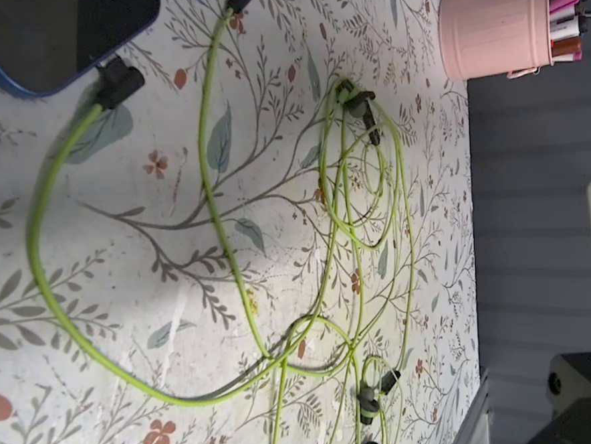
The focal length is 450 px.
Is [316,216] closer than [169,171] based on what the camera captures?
No

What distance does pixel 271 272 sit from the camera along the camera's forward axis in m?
0.248

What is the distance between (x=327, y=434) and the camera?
28.9 centimetres

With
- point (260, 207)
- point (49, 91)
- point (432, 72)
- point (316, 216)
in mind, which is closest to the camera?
point (49, 91)

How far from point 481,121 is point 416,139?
0.907 feet

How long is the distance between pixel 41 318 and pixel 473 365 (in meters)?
0.599

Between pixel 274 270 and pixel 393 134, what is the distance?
195mm

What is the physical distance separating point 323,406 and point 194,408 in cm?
11.1

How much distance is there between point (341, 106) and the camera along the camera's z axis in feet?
1.041

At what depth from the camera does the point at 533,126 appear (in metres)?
0.620

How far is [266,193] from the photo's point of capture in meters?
0.246

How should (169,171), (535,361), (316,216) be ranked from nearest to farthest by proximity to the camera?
1. (169,171)
2. (316,216)
3. (535,361)

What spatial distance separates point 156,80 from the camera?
0.194 metres

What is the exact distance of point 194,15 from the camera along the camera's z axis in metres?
0.211

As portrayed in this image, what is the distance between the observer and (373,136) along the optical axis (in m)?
0.351

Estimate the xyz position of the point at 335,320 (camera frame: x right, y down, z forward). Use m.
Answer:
(0.028, 0.063, 0.301)

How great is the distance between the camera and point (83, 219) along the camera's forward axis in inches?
6.54

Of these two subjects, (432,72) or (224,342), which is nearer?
(224,342)

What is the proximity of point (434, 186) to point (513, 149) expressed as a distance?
0.235m

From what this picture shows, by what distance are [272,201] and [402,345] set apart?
0.219 meters

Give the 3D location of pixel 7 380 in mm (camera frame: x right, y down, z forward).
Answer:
(-84, 45, 144)

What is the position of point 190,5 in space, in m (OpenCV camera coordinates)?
(-0.044, -0.087, 0.209)

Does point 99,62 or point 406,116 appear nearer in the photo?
point 99,62
